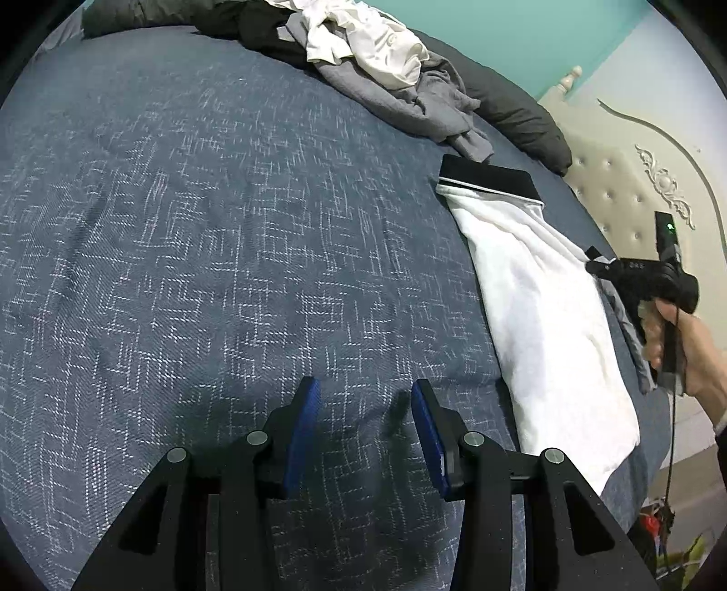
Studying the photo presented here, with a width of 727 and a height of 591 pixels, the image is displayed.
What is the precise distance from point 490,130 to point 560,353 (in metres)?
0.95

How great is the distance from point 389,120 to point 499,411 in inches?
14.57

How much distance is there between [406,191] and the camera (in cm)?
24.3

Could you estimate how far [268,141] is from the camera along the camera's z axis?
0.620ft

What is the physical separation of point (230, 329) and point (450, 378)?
0.13 meters

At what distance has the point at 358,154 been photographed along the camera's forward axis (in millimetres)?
238

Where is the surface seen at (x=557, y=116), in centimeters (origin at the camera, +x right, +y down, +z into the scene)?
(115.8, -114.3, 105.9)

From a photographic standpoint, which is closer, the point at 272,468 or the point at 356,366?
the point at 272,468

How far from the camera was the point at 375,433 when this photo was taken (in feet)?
0.43

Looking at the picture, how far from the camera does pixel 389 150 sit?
275 millimetres

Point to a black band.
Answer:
(490,178)

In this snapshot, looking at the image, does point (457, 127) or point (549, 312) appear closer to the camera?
point (549, 312)

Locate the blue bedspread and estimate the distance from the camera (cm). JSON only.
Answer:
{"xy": [226, 254], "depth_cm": 13.4}

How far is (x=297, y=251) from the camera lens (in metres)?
0.16

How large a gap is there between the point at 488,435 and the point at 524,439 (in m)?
0.03

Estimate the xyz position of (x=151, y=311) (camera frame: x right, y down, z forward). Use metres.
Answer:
(-0.098, 0.001, 0.103)

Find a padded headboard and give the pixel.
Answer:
[623,191]

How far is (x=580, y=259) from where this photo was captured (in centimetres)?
26.6

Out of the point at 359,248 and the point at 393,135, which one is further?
the point at 393,135

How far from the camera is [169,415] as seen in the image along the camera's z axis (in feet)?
0.29
